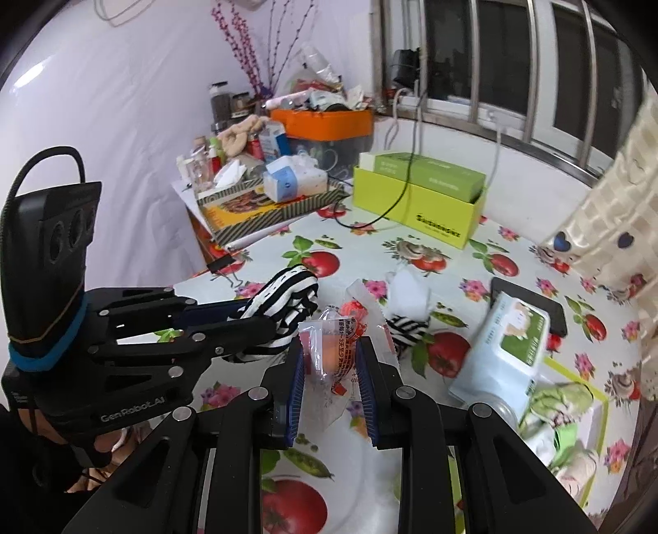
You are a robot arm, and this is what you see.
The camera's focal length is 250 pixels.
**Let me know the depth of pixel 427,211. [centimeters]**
It's roughly 44.4 cm from the lens.

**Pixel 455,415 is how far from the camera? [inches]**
Approximately 2.7 in.

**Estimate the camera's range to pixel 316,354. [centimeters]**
The camera is 11.6 cm from pixel 316,354.

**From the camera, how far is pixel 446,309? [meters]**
I'd say 0.332 m.

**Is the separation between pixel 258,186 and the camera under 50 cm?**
No.

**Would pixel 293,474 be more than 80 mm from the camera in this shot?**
Yes.

